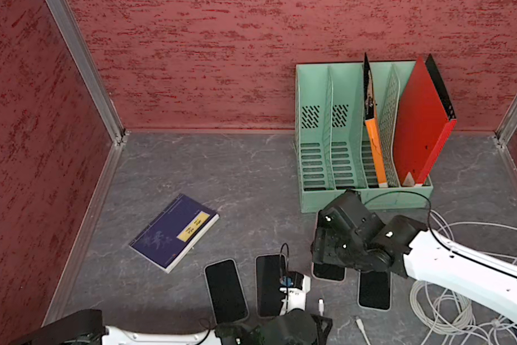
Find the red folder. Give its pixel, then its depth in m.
(419, 120), 0.999 m
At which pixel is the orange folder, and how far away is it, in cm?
(369, 92), 90.1 cm
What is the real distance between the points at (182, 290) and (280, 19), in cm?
67.6
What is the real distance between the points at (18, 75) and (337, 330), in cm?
84.5
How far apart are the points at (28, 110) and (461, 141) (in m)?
1.127
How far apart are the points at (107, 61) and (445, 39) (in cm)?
88.3
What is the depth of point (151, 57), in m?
1.069
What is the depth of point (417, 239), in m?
0.578
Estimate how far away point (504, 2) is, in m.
0.949
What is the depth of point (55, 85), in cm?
95.2
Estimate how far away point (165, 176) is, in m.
1.129
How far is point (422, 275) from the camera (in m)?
0.572
